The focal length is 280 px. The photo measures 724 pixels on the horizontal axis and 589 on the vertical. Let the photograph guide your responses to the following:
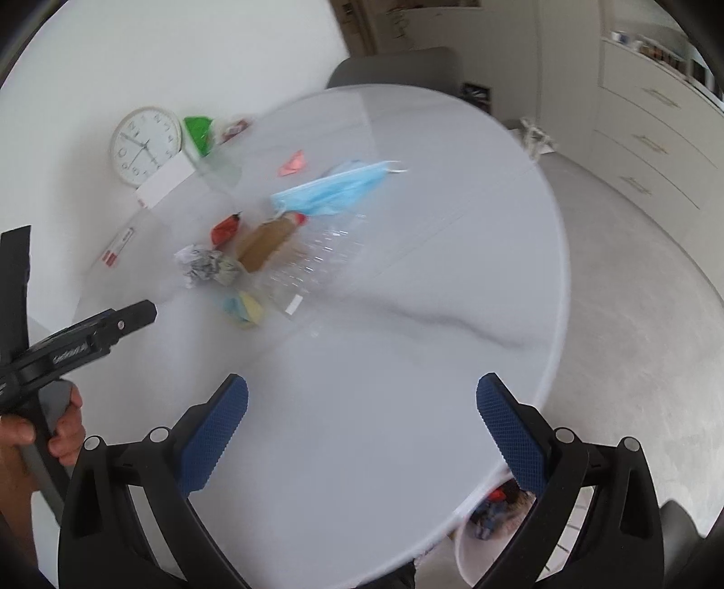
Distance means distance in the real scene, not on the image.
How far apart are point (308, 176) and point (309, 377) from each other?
321 millimetres

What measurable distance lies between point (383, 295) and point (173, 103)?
0.837 m

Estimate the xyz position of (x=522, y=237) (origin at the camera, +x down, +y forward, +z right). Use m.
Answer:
(-0.066, 0.258, 0.172)

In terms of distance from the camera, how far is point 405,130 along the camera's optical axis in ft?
1.383

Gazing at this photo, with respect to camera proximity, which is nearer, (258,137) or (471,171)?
(471,171)

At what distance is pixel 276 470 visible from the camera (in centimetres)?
20.5

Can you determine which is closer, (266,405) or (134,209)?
(266,405)

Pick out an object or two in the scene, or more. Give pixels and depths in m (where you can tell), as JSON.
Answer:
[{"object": "white table", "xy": [407, 362], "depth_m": 0.229}, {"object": "crumpled paper wad", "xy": [204, 267], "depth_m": 0.359}, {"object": "bin", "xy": [483, 521]}, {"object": "red wrapper", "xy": [225, 229], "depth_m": 0.368}, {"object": "blue face mask", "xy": [335, 190], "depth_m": 0.319}, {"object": "clear plastic bottle", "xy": [311, 267]}]

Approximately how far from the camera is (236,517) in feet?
0.609

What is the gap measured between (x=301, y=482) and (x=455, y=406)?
5.70 inches

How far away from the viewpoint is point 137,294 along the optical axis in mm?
409

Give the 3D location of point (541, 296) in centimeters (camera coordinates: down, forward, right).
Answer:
(-0.2, 22.2, 16.9)

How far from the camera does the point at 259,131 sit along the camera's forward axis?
2.078 ft

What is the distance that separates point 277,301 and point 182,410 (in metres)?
0.178

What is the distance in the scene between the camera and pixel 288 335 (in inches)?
10.74

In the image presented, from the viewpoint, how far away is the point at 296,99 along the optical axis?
0.743 m

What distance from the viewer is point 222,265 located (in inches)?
14.08

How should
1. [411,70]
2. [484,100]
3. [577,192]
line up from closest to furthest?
[411,70] < [577,192] < [484,100]
